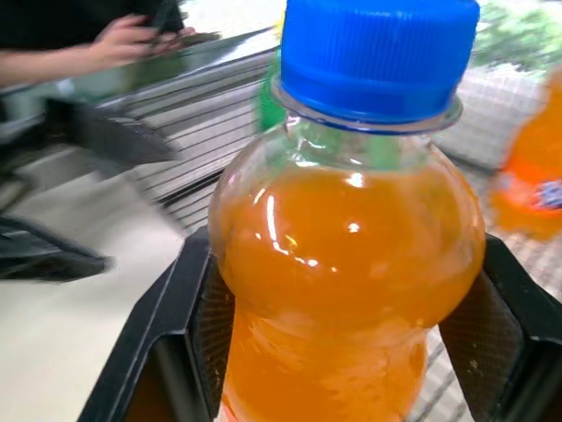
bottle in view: Yes.
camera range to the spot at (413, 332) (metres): 0.07
